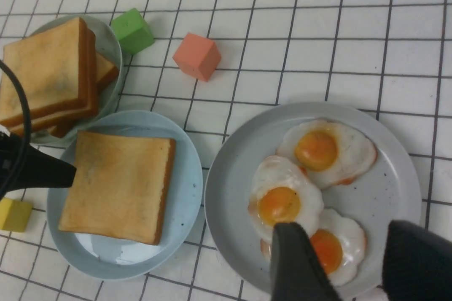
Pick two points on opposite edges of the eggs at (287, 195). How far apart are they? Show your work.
True size ≈ 6.8 cm
Edges: (248, 203), (319, 190)
Size in the image = √((319 − 248)² + (203 − 190)²) = 72 px
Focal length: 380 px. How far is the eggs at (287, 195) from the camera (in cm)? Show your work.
Depth = focal length × true size ÷ size in the image = 380 × 6.8 ÷ 72 = 35.9 cm
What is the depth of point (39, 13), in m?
0.59
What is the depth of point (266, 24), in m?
0.44
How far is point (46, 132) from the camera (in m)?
0.50
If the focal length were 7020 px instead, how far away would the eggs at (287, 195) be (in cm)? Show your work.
Depth = focal length × true size ÷ size in the image = 7020 × 6.8 ÷ 72 = 663.0 cm
